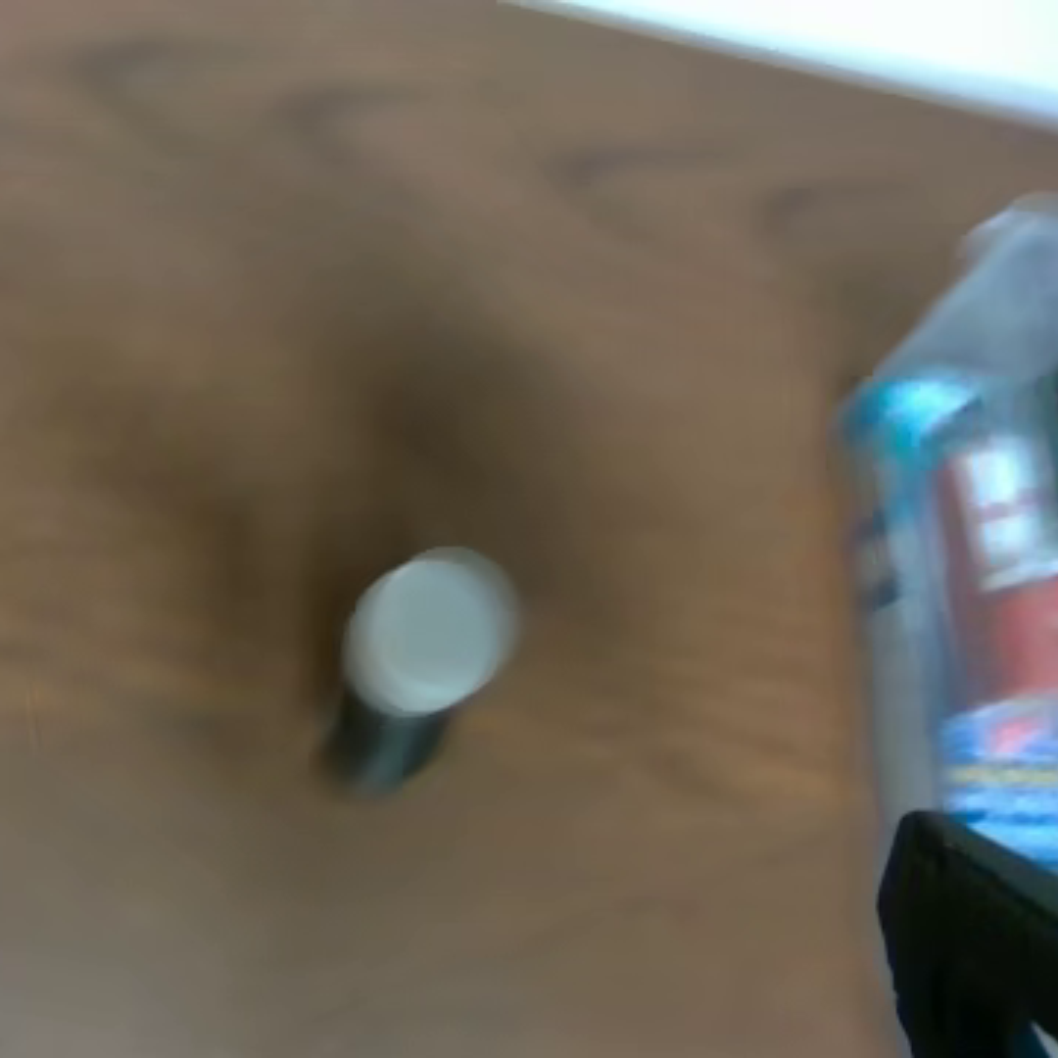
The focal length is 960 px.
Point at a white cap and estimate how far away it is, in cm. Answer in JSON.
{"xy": [433, 621], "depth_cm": 20.2}
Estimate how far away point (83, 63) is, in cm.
38.4
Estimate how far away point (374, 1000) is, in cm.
27.6
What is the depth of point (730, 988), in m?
0.292
